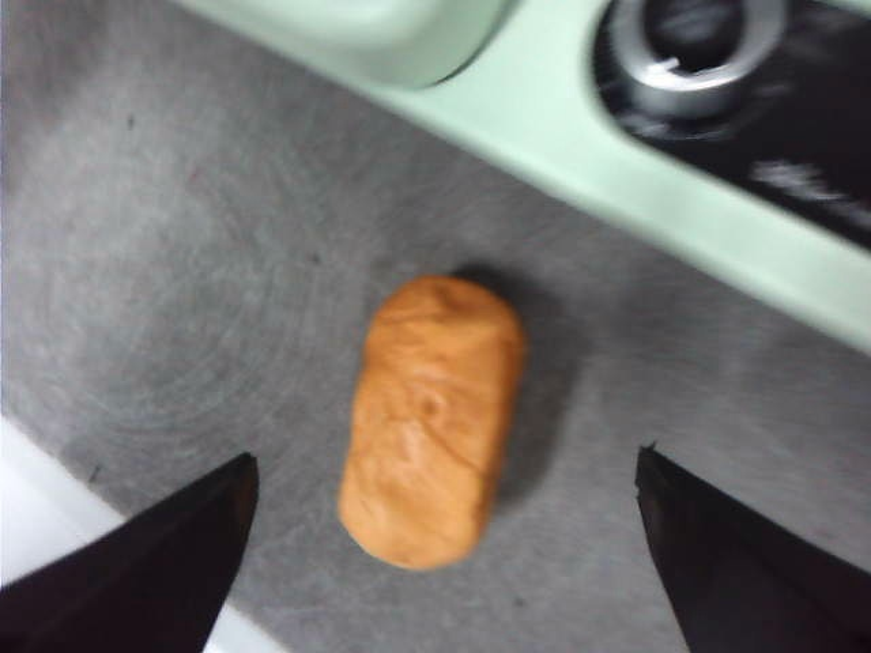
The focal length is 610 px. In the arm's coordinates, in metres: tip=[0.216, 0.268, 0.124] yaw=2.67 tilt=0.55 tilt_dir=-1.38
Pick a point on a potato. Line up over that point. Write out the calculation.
Potato: pixel (433, 421)
Spot straight below the gripper: (547, 424)
Offset right in the picture ≈ -0.024 m
Offset up in the picture ≈ 0.005 m
Picture right, in the arm's axes = (cos(yaw), sin(yaw)) = (cos(2.67), sin(2.67)) = (-0.891, 0.454)
Picture up, in the arm's axes = (-sin(yaw), cos(yaw)) = (-0.454, -0.891)
Move = offset right × picture right + offset up × picture up = -0.024 × (-0.891, 0.454) + 0.005 × (-0.454, -0.891) = (0.019, -0.015) m
Target = tip + move = (0.216, 0.268) + (0.019, -0.015) = (0.235, 0.253) m
Length of the move = √(0.019² + (-0.015)²) = 0.024 m
Lined up before moving (within 0.02 m)? 0.024 ≥ 0.02, so no
